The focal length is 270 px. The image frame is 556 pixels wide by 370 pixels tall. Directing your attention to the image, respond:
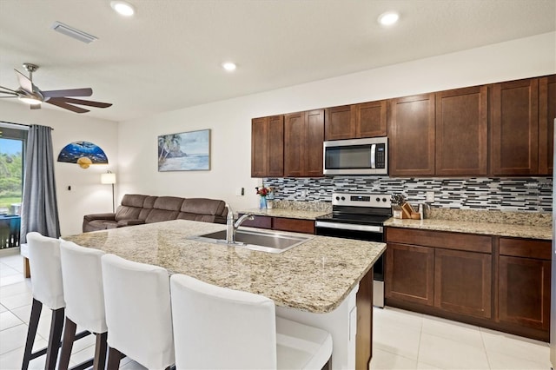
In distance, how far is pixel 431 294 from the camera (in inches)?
98.3

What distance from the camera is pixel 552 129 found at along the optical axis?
7.29ft

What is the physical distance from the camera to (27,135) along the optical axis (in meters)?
5.05

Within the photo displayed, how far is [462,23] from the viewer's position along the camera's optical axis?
7.64 ft

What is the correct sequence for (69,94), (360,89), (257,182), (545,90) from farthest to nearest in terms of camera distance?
(257,182)
(360,89)
(69,94)
(545,90)

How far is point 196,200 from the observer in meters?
4.66

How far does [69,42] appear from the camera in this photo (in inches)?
105

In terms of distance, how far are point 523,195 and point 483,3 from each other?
1714mm

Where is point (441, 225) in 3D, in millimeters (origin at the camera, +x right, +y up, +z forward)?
(1508, -372, 2529)

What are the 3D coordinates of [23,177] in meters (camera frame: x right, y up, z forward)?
(-4.56, 0.13, 4.93)

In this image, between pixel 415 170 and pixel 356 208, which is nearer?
pixel 415 170

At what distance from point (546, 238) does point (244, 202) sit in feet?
11.2

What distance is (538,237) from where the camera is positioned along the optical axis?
6.79ft

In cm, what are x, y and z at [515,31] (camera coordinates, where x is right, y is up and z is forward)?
(213, 138, 246)

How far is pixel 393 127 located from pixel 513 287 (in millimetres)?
1705

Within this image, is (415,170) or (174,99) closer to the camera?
(415,170)

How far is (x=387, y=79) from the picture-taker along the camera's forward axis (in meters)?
3.21

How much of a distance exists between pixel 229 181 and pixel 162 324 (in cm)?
349

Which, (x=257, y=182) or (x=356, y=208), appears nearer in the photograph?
(x=356, y=208)

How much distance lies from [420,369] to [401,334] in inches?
16.7

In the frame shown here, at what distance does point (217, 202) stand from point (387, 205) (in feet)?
8.38

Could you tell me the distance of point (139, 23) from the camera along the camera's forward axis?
233 cm

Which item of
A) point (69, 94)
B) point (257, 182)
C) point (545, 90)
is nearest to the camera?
point (545, 90)
